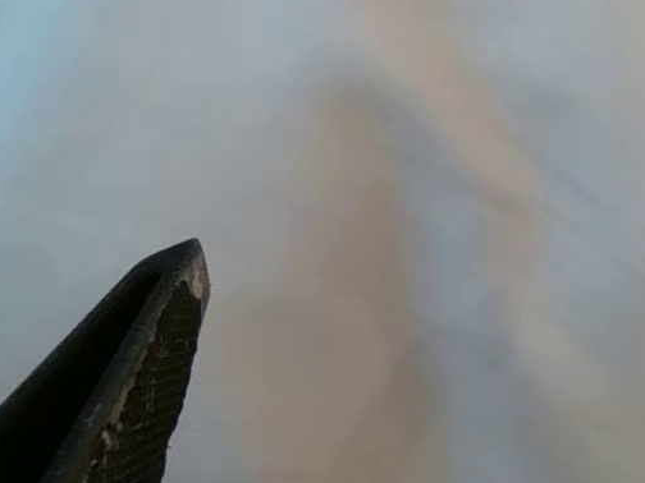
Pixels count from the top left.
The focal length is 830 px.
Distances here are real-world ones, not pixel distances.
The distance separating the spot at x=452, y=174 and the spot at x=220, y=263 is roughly 0.056 m.
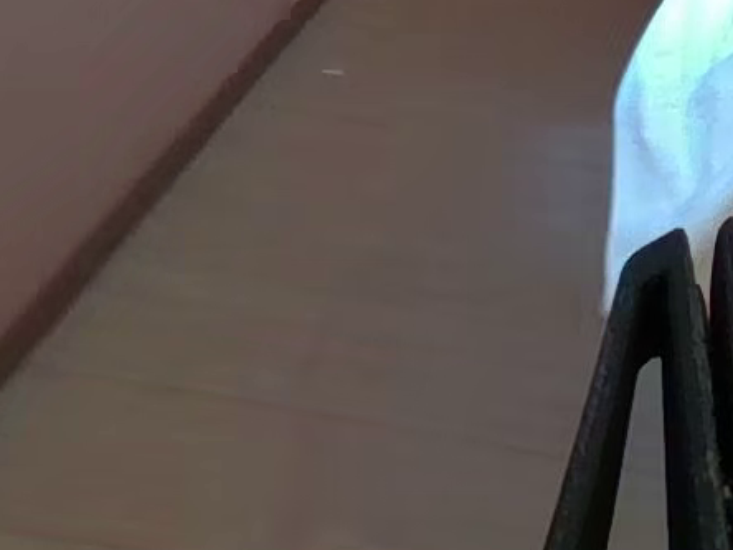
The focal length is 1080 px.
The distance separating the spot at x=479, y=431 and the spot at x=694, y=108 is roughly 0.614 m.
